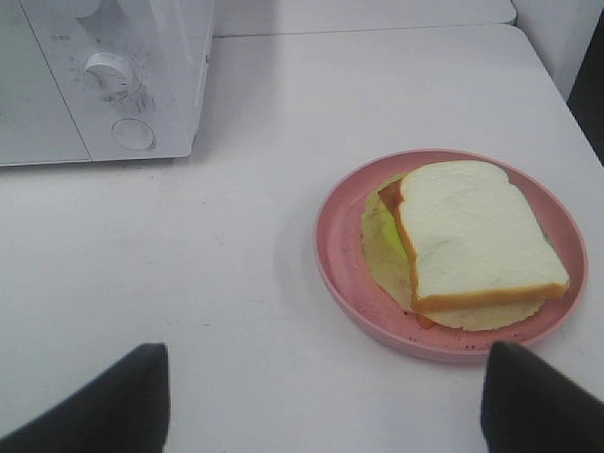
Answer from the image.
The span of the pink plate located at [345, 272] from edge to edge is 20.7 cm.
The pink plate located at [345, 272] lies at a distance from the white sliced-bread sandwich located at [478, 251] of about 10.6 cm.
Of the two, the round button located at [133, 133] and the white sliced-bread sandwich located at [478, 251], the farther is the round button.
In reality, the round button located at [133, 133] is 3.6 cm wide.
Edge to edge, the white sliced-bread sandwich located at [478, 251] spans 10.5 cm.
